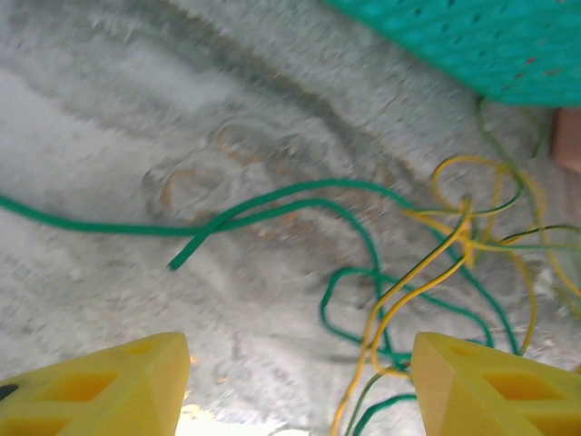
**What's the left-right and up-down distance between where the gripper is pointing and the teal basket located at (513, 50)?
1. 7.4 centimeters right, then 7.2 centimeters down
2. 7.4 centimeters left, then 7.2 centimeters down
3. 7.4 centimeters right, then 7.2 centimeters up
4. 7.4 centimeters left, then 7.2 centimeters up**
3

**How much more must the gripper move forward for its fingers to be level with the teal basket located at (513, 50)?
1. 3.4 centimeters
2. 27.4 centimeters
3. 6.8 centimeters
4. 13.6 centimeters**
3

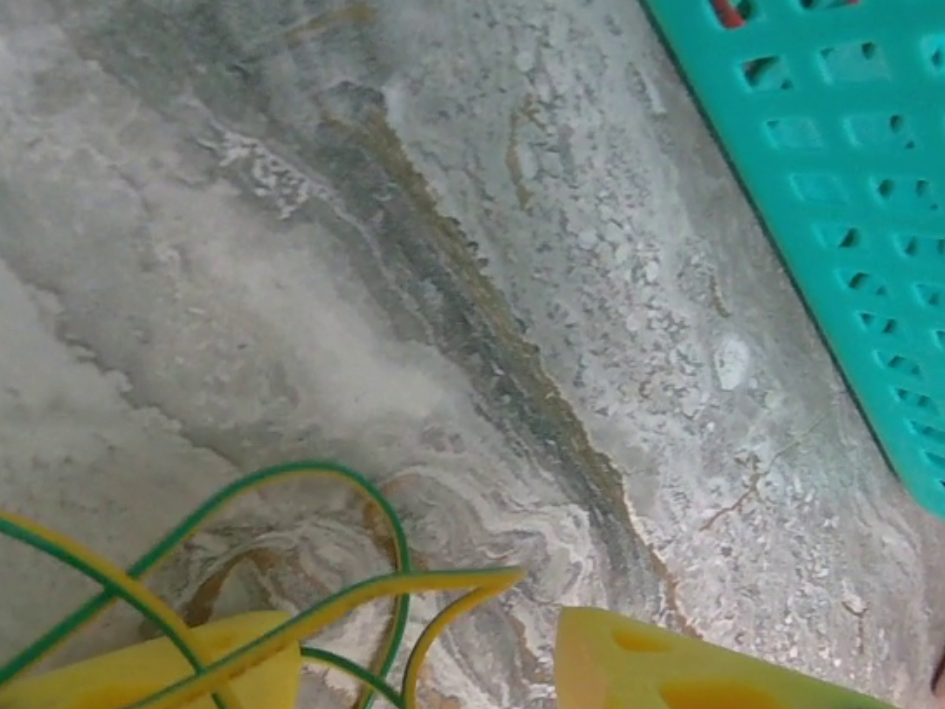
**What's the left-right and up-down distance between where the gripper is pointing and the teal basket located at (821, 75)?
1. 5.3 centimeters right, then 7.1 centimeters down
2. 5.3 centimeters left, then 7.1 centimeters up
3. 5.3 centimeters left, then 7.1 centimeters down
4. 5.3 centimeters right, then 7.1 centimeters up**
4

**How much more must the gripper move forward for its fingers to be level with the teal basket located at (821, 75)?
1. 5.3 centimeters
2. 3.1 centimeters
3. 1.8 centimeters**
2

